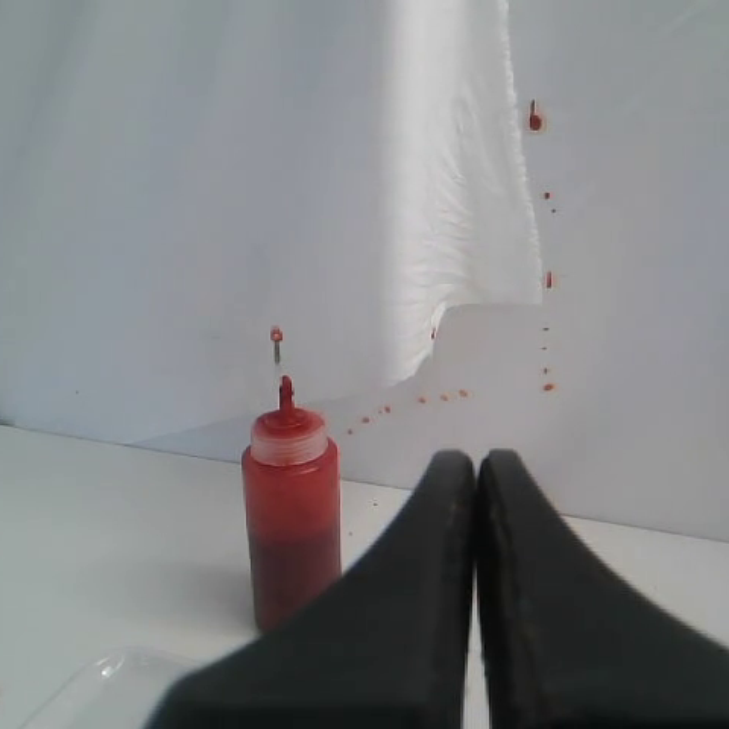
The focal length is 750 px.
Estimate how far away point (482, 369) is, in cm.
70.7
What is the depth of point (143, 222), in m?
0.729
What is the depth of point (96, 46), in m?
0.663
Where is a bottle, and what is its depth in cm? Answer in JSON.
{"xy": [290, 524], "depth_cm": 54.7}
